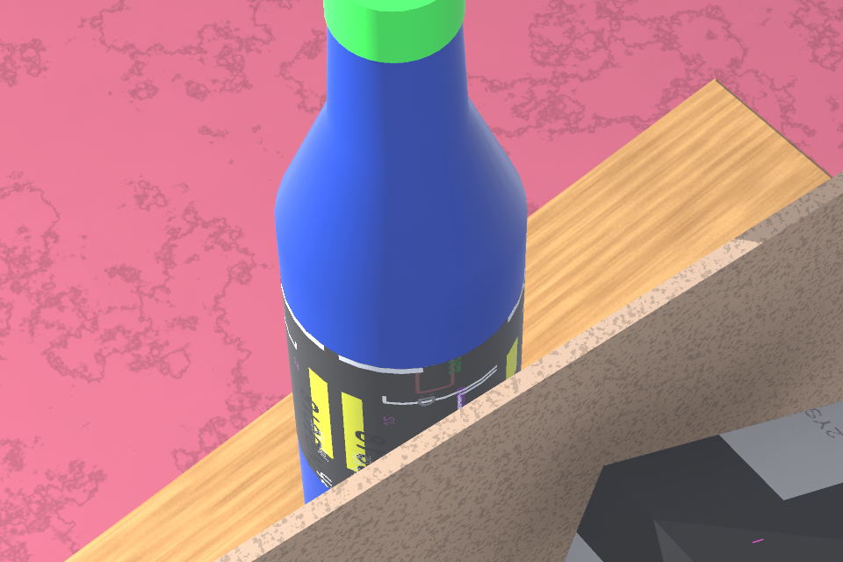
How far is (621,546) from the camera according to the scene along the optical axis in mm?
550

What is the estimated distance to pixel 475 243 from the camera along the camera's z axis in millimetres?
578

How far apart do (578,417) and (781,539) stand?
0.052 m

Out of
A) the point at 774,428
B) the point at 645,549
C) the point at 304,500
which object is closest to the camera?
the point at 645,549

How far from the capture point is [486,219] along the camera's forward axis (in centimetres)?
57.8

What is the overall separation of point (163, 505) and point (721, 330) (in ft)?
0.666

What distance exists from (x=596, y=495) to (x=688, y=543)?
0.027 metres

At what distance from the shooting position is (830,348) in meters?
0.627

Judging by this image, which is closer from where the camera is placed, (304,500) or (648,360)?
(648,360)

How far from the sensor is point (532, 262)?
2.481ft

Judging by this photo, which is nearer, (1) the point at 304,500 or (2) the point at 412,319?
(2) the point at 412,319

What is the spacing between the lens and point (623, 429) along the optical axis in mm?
583

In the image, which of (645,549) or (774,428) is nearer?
(645,549)

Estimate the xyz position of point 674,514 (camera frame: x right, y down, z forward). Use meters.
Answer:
(0.054, 0.050, 0.544)

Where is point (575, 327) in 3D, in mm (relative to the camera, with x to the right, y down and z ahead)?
(45, 14, 744)

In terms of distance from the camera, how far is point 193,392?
1.830 m

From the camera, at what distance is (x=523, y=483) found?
57.0 centimetres

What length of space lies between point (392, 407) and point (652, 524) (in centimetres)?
9.8

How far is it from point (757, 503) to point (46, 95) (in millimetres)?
1482

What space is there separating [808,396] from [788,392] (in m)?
0.013

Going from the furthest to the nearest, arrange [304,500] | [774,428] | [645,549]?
[304,500] > [774,428] > [645,549]

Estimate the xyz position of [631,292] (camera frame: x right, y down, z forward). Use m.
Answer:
(0.062, 0.004, 0.750)

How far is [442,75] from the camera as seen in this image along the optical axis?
538 millimetres
